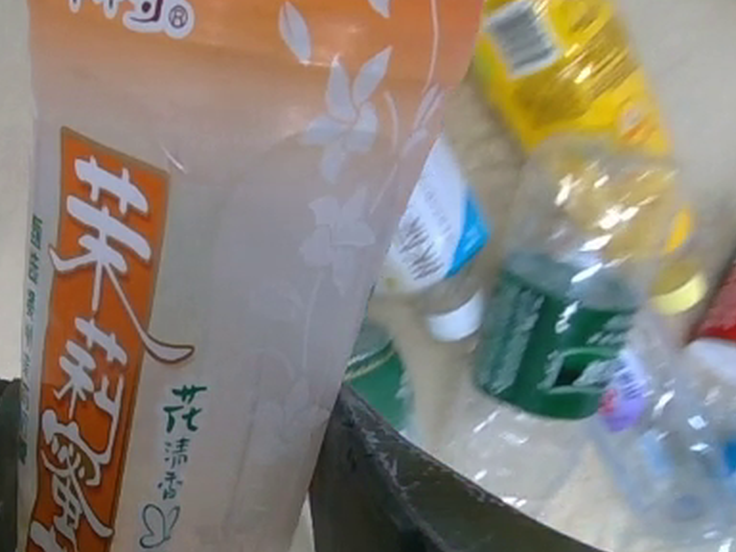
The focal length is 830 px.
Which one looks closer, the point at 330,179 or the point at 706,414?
the point at 330,179

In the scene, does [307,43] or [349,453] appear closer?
[307,43]

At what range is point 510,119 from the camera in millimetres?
415

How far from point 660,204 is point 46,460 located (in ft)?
1.000

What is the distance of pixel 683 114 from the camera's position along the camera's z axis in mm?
508

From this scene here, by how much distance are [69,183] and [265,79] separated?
30mm

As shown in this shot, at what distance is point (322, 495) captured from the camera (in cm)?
13.0

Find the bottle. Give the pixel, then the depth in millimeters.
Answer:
[250, 171], 95 millimeters

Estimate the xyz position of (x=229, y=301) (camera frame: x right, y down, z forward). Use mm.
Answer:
(-17, 3, 102)

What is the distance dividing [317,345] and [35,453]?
45 mm

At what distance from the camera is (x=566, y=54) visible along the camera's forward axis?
380mm

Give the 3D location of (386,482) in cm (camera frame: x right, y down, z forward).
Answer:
(0.2, 2.3, 9.6)

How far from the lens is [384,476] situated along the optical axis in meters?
0.097

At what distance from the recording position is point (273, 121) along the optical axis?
9.2 cm

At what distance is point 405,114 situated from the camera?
100 millimetres

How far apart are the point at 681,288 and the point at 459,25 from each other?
405mm

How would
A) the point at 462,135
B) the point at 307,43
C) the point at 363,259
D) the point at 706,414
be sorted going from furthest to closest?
the point at 706,414 → the point at 462,135 → the point at 363,259 → the point at 307,43

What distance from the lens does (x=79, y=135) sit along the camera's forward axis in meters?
0.097
